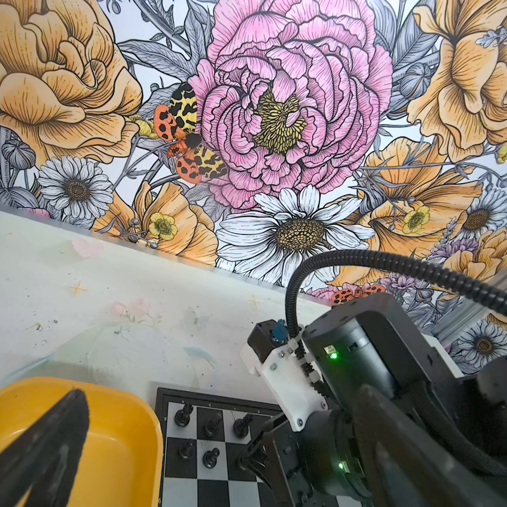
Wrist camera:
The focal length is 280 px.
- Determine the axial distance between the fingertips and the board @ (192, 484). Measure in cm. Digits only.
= 9.8
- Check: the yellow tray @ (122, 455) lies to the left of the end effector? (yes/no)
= Yes
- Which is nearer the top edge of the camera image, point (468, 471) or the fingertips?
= The fingertips
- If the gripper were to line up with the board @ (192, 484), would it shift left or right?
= left
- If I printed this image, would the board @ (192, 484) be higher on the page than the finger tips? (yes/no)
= No
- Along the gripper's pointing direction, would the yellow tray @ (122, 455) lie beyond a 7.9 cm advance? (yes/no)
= Yes
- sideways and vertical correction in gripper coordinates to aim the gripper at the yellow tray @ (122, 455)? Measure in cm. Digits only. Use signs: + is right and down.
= (-10.4, 23.1)
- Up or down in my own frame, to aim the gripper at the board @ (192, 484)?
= down
